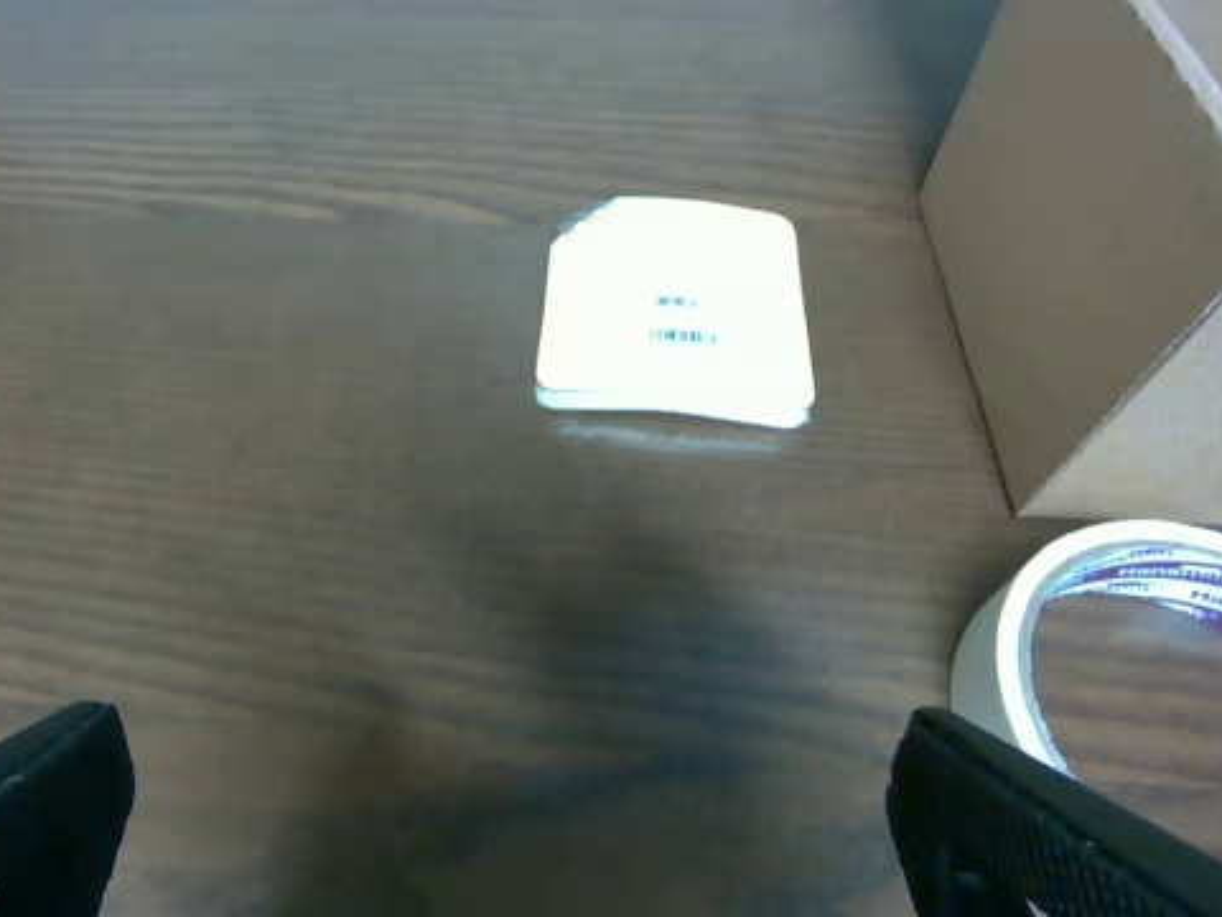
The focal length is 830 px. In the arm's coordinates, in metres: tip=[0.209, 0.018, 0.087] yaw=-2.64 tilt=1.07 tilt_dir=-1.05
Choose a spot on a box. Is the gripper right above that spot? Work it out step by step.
Box: pixel (1111, 202)
Spot straight below the gripper: (509, 884)
Gap right in the image ≈ 0.134 m
Gap up in the image ≈ 0.124 m
Image right, in the arm's axes = (cos(yaw), sin(yaw)) = (cos(-2.64), sin(-2.64)) = (-0.877, -0.481)
Image up, in the arm's axes = (-sin(yaw), cos(yaw)) = (0.481, -0.877)
Move = gap right × image right + gap up × image up = 0.134 × (-0.877, -0.481) + 0.124 × (0.481, -0.877) = (-0.058, -0.173) m
Goal = tip + move = (0.209, 0.018) + (-0.058, -0.173) = (0.151, -0.155) m
Distance to move = √((-0.058)² + (-0.173)²) = 0.182 m
Lined up (within 0.02 m)? 0.182 ≥ 0.02, so no
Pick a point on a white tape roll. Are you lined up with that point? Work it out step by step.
White tape roll: pixel (1190, 569)
Spot straight below the gripper: (509, 884)
Gap right in the image ≈ 0.160 m
Gap up in the image ≈ 0.063 m
Image right, in the arm's axes = (cos(yaw), sin(yaw)) = (cos(-2.64), sin(-2.64)) = (-0.877, -0.481)
Image up, in the arm's axes = (-sin(yaw), cos(yaw)) = (0.481, -0.877)
Move = gap right × image right + gap up × image up = 0.160 × (-0.877, -0.481) + 0.063 × (0.481, -0.877) = (-0.110, -0.132) m
Goal = tip + move = (0.209, 0.018) + (-0.110, -0.132) = (0.099, -0.114) m
Distance to move = √((-0.110)² + (-0.132)²) = 0.172 m
Lined up (within 0.02 m)? 0.172 ≥ 0.02, so no
